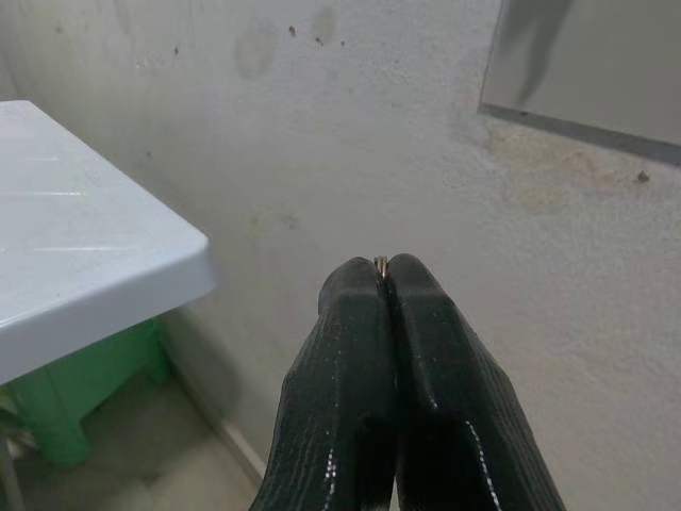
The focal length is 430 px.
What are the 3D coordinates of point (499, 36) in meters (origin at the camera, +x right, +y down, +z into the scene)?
(0.089, -0.118, 0.238)

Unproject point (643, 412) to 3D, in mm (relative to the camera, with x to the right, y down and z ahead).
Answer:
(178, 94, 251)

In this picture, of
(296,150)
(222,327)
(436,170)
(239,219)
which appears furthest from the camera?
(222,327)

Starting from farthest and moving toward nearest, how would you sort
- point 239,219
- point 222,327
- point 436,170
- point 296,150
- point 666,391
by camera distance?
point 222,327 > point 239,219 > point 296,150 > point 436,170 > point 666,391

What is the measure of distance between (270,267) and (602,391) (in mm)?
378

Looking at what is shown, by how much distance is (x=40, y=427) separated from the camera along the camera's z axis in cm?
81.3

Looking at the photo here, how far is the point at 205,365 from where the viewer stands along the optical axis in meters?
0.860

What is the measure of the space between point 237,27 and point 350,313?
432 mm

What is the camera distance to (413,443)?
2.43 inches

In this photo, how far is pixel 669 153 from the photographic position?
19.9 centimetres

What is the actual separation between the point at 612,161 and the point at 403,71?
0.472 ft

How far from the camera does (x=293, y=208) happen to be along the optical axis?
459 mm

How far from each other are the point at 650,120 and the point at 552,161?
0.162 feet

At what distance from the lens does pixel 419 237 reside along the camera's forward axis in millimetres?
334

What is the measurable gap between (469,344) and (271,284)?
19.85 inches

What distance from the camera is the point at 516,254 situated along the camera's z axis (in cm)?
27.7

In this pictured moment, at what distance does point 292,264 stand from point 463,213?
252 millimetres

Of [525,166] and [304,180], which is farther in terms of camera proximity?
[304,180]

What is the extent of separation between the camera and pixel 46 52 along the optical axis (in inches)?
38.42

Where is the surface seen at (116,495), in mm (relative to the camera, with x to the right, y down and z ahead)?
(-443, 490, 865)

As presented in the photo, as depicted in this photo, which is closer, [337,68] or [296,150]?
[337,68]

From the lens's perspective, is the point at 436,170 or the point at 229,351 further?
the point at 229,351

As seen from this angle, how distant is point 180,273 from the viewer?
1.070 feet
